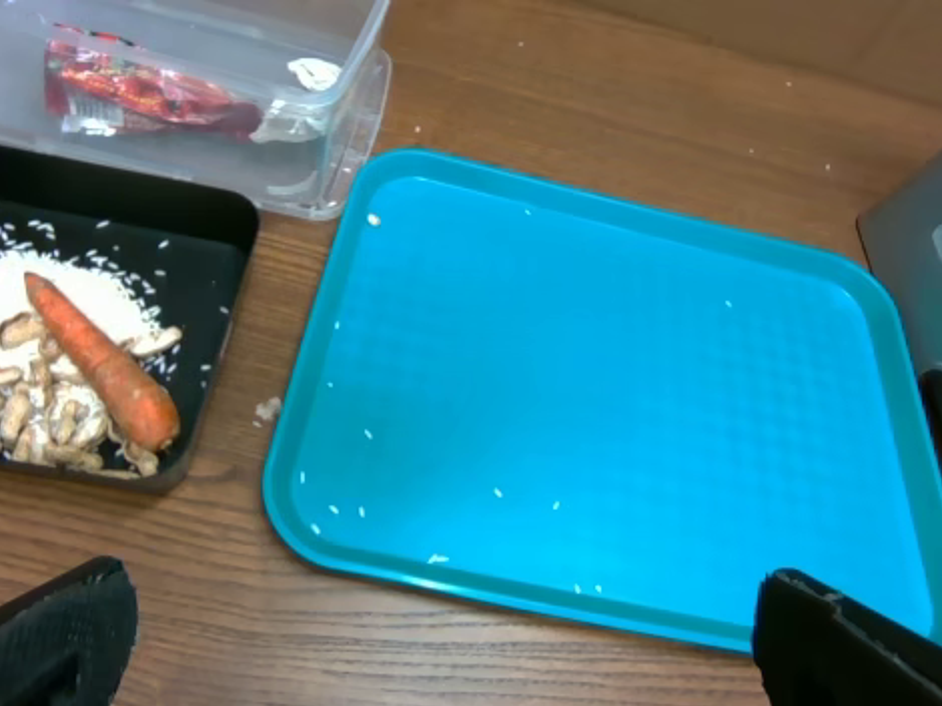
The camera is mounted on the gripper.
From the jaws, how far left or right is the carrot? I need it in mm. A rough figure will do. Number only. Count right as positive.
-157
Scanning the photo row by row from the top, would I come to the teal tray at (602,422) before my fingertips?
yes
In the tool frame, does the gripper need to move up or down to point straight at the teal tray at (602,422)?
down
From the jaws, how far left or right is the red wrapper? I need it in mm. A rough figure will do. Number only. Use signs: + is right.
-218
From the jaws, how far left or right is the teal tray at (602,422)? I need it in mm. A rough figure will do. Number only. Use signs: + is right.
+96
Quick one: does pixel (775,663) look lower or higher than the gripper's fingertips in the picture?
lower
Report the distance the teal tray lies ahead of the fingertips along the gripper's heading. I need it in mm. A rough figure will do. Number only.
276
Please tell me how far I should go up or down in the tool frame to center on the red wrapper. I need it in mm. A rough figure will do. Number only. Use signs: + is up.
+43
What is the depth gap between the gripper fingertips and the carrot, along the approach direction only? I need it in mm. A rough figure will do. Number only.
214
